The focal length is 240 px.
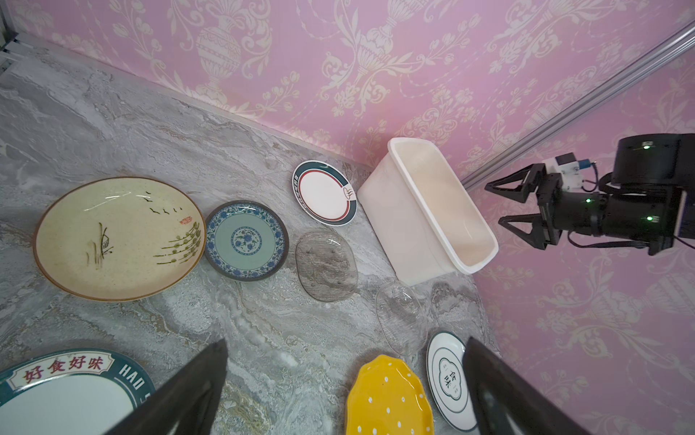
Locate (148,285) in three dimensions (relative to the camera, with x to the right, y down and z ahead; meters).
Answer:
(-0.272, 0.094, 0.338)

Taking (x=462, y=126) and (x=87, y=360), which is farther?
(x=462, y=126)

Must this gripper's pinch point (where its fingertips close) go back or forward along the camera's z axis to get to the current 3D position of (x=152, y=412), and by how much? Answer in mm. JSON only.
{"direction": "back", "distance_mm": 32}

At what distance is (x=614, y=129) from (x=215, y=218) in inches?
38.96

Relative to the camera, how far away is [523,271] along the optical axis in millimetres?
757

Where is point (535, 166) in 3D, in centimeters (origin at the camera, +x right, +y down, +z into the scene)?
(30.6, -6.9, 39.0)

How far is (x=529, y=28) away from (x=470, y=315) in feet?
2.239

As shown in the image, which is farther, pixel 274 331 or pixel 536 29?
pixel 536 29

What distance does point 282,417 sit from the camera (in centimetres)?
36.1

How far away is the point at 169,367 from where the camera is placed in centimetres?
32.1

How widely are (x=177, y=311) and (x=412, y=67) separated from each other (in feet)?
2.088

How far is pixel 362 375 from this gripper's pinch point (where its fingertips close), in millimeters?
412

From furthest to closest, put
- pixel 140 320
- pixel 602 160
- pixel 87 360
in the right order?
pixel 602 160
pixel 140 320
pixel 87 360

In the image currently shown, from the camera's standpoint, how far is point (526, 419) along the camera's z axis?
0.062 metres

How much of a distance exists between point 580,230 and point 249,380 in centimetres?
53.1

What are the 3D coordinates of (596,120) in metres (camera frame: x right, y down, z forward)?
(0.700, -0.240, 0.675)

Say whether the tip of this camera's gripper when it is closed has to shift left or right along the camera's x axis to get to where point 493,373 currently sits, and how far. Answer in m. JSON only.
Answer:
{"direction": "right", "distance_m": 0.047}

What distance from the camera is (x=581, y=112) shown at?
0.693 m

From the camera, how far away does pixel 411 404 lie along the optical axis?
47.2 centimetres

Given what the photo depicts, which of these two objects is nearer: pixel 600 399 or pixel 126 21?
pixel 126 21

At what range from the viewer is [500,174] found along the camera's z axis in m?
0.867

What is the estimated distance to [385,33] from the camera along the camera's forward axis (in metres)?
0.503

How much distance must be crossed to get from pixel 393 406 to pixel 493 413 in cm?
46.3

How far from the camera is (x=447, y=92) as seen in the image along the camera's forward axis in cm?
63.1

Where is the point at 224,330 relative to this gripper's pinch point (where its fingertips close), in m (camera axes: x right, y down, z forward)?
(-0.183, 0.116, 0.279)

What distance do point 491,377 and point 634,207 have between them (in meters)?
0.410

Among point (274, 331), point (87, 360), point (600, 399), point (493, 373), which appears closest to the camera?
point (493, 373)
